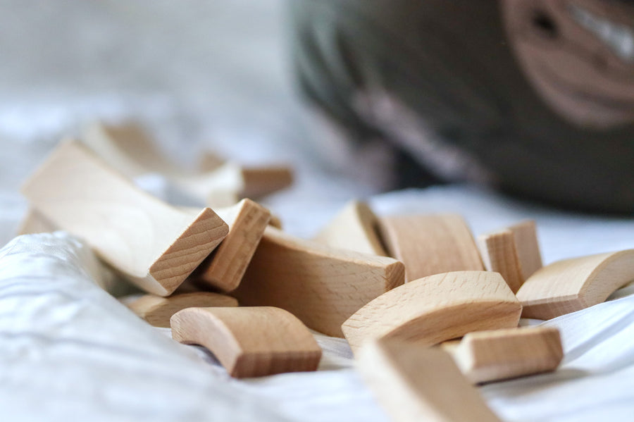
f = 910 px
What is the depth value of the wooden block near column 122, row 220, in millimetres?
Close to 368 millimetres.
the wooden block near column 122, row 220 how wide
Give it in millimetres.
31 millimetres wide.
